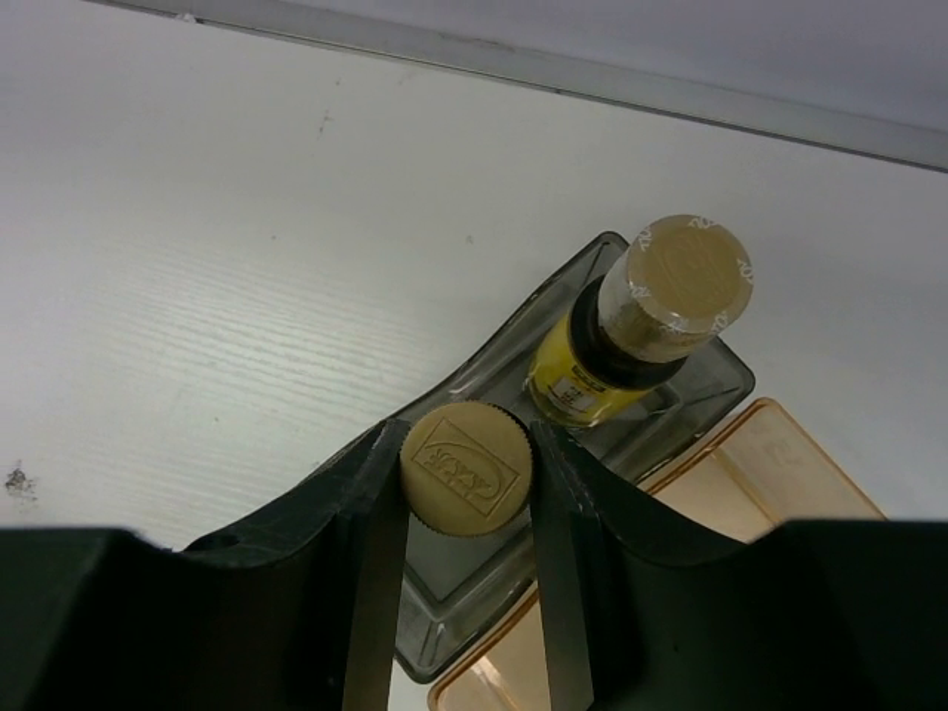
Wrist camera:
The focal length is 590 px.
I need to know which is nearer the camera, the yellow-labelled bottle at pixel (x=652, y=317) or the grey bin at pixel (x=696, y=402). The yellow-labelled bottle, it seems.
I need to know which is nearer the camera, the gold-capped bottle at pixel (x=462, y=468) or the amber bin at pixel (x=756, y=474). The gold-capped bottle, it seems.
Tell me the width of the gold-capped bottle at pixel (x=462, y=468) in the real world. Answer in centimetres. It measures about 2.6 cm.
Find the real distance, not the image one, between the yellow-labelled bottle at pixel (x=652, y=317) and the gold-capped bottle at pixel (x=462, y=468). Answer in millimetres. My estimate is 51 mm.
